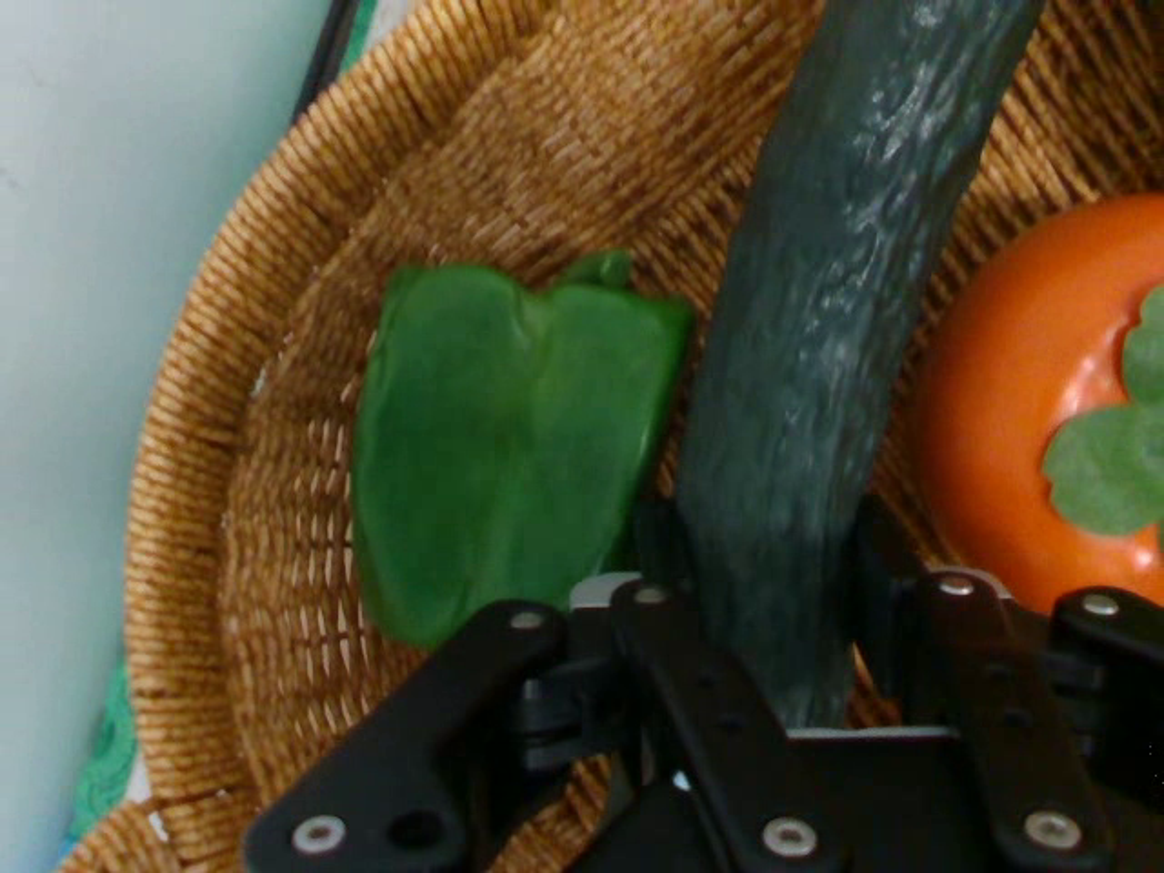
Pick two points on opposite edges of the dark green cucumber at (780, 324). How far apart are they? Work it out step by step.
Physical size ≈ 3.0 cm
Edge pixels: (715, 306), (899, 358)
Size in pixels = √((899 − 715)² + (358 − 306)²) = 191 px
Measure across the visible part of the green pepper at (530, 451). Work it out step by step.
Physical size ≈ 5.4 cm
Edge pixels: (359, 410), (642, 478)
Size in pixels = √((642 − 359)² + (478 − 410)²) = 291 px
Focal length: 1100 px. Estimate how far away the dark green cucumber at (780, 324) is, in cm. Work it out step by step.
Distance from the camera = focal length × physical size / size in pixels = 1100 × 3.0 / 191 = 17.3 cm
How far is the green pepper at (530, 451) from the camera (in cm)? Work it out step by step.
Distance from the camera = focal length × physical size / size in pixels = 1100 × 5.4 / 291 = 20.4 cm
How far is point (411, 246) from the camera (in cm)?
22.5
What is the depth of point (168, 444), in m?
0.205
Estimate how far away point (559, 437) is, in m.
0.199
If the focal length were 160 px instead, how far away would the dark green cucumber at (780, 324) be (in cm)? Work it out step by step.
Distance from the camera = focal length × physical size / size in pixels = 160 × 3.0 / 191 = 2.5 cm
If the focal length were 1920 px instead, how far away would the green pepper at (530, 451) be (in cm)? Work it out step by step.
Distance from the camera = focal length × physical size / size in pixels = 1920 × 5.4 / 291 = 35.6 cm
